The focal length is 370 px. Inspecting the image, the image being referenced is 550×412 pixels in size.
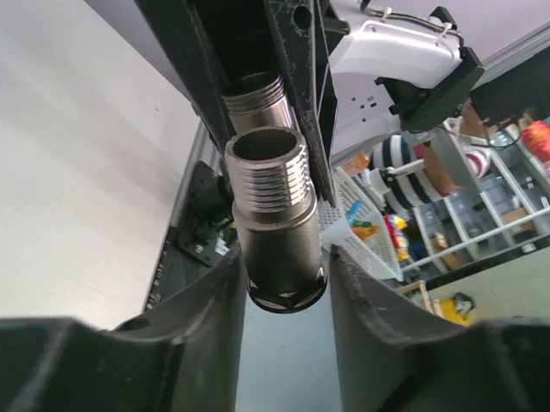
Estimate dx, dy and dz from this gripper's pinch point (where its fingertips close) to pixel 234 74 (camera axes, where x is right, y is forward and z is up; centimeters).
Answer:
(-2.3, 1.2, 7.5)

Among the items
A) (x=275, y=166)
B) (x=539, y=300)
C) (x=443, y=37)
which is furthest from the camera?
(x=539, y=300)

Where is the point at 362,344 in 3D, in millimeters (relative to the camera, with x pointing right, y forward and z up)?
(18, 74, -28)

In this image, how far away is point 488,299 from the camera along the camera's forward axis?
3.908 metres

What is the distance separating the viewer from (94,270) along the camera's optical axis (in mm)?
417

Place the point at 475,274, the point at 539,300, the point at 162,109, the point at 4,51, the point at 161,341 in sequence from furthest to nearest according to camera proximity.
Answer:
the point at 475,274 → the point at 539,300 → the point at 162,109 → the point at 4,51 → the point at 161,341

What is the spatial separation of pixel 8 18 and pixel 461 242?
4.457 metres

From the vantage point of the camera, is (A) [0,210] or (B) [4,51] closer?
(A) [0,210]

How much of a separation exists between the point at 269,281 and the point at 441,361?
6.4 centimetres

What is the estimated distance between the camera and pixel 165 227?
53.5 cm

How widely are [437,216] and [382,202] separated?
10.869 feet

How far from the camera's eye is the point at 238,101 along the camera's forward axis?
0.448ft

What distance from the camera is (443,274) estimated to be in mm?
4193

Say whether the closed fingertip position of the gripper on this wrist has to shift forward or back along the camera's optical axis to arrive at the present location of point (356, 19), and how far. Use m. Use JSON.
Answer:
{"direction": "forward", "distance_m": 0.166}

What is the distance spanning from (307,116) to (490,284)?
451.8cm

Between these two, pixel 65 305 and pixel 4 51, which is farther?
pixel 4 51

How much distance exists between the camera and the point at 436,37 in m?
0.381

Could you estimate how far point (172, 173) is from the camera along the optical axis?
602mm

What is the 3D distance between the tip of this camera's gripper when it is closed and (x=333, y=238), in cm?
75.6

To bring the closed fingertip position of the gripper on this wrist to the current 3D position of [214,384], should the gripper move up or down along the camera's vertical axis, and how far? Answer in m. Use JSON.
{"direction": "down", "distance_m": 0.021}

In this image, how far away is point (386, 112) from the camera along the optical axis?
1.541 feet

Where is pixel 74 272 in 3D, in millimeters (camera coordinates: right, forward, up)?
(-212, 399, -71)

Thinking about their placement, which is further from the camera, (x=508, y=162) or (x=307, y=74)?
(x=508, y=162)

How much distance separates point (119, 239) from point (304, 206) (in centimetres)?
42.1

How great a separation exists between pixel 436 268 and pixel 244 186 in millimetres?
4637

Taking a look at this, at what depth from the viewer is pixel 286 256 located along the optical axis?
0.098 meters

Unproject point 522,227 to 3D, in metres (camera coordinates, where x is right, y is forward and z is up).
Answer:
(2.647, 3.801, -0.225)
